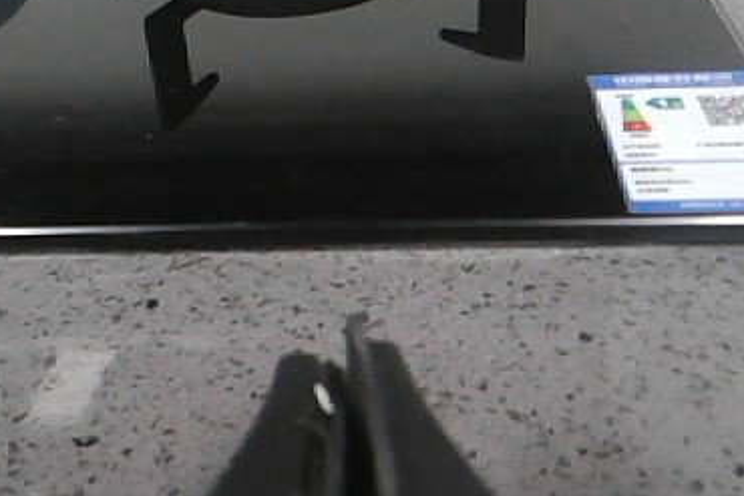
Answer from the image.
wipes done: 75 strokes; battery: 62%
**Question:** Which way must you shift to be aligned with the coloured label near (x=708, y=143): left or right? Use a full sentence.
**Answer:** The coloured label near (x=708, y=143) is positioned to the gripper's right.

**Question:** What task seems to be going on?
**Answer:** The gripper is over a speckled counter by a black glossy panel, but no clear task can be made out.

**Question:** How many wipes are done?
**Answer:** 75 strokes

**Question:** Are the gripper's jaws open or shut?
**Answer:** The jaws look shut, or nearly so.

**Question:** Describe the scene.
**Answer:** A gripper points across a grey speckled counter towards a black, glossy panel that looks like a cooktop. Dark metal supports stand on the panel, and a blue and white label with a coloured chart and a QR code is stuck on its right side.

